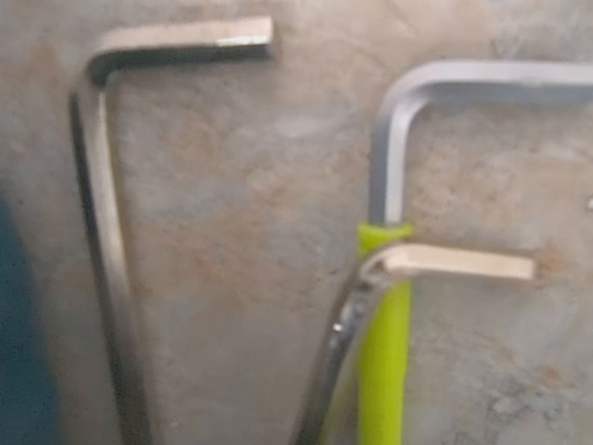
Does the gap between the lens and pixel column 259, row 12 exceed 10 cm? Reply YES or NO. NO.
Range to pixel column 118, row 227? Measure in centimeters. Approx. 8.9 cm.
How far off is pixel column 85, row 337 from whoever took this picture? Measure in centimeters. Approx. 9.6 cm.
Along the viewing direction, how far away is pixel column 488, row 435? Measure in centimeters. Approx. 8.4 cm.
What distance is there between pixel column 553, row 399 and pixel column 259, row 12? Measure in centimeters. Approx. 7.4 cm.
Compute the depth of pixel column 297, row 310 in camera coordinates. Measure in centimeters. Approx. 8.6 cm.
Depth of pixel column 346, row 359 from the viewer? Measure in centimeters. Approx. 8.4 cm.
